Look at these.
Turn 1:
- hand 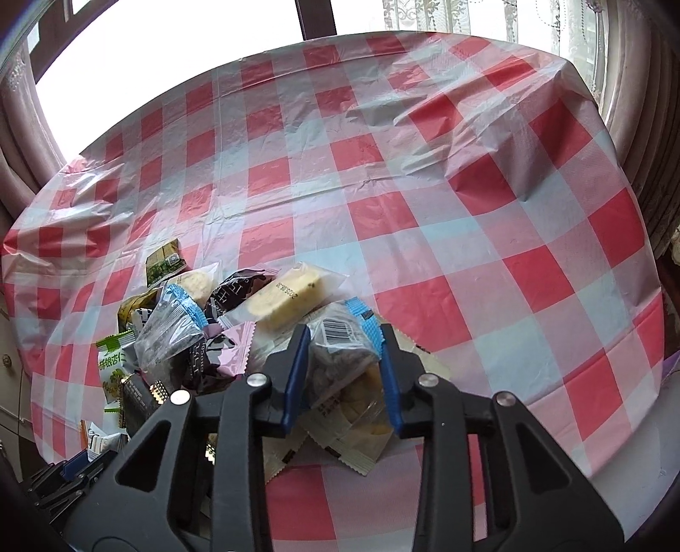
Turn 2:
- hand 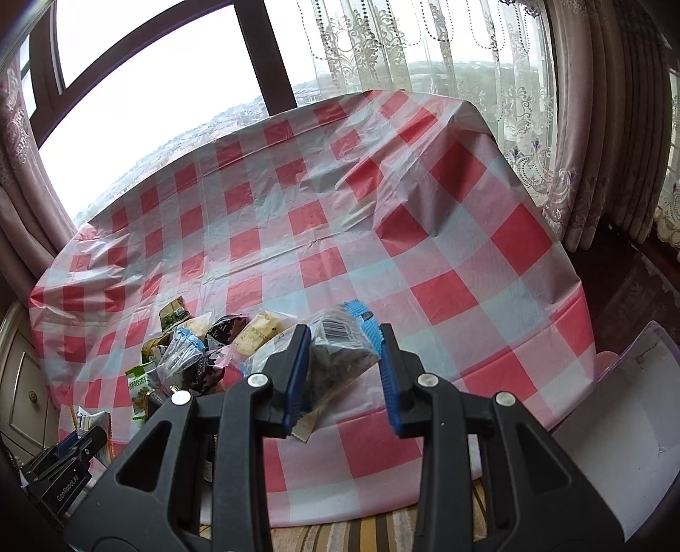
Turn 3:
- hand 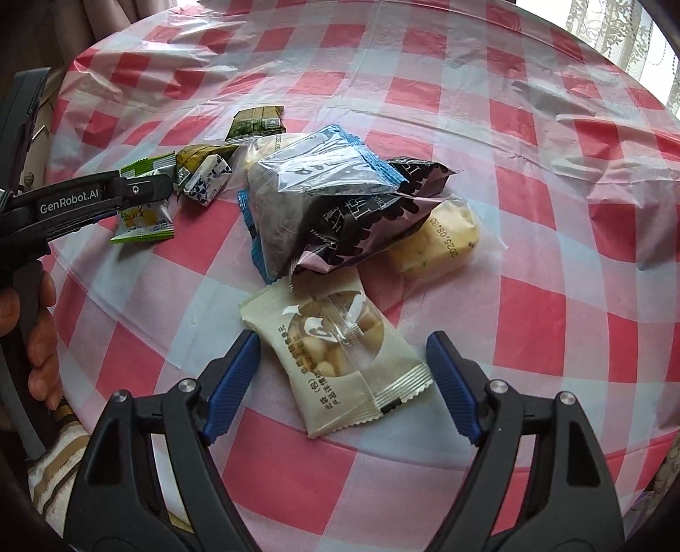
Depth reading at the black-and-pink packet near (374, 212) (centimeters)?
11.2
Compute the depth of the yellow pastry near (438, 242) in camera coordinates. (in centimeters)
12.8
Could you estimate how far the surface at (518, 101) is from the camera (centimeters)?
21.0
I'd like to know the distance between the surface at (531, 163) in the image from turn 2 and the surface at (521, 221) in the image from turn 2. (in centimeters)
91.8
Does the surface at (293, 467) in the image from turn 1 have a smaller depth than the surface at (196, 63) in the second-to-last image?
yes
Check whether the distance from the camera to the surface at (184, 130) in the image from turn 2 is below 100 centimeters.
yes
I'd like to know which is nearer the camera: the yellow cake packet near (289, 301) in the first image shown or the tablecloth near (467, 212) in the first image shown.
yellow cake packet
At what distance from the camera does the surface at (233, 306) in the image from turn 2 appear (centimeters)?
32.1
